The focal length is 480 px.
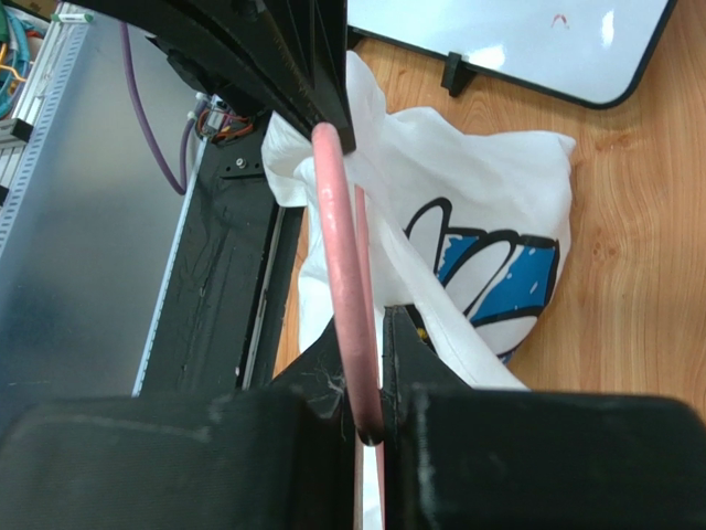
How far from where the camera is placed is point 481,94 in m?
0.433

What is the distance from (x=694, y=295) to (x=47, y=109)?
90.5 cm

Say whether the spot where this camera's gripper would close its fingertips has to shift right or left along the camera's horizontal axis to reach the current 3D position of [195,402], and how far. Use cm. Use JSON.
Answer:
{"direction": "left", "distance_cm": 1.9}

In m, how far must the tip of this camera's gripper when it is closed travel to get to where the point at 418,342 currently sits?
0.041

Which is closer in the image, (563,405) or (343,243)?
(563,405)

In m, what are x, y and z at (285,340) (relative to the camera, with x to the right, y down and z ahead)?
(-0.062, 0.070, 0.445)

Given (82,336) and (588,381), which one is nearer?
(588,381)

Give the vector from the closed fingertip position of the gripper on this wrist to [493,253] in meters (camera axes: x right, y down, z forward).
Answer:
(0.089, -0.025, 0.172)

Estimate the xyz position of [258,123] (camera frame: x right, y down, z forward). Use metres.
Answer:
(-0.106, -0.160, 0.542)

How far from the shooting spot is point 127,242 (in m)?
0.587

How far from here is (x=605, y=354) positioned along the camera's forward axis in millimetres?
322

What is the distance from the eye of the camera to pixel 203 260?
519mm

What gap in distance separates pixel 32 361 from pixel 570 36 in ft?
2.210

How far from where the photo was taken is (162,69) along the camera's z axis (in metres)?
0.670

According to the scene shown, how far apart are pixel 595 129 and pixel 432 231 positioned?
0.545 feet

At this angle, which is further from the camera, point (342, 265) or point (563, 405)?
point (342, 265)

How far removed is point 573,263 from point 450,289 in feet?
0.337

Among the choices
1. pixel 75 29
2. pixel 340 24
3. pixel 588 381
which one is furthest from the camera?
pixel 75 29

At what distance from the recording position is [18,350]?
0.615 meters

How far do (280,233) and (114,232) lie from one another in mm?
248

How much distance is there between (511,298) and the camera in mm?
317

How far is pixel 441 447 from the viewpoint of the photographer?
32mm

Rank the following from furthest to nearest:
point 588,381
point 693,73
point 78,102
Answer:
point 78,102, point 693,73, point 588,381

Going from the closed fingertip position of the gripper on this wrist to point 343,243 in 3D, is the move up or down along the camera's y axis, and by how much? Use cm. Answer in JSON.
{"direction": "up", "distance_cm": 2.0}

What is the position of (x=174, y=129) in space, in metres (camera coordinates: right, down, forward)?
(-0.225, -0.172, 0.615)

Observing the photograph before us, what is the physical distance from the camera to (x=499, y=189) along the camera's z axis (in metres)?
0.324

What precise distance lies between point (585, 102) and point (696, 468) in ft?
1.286
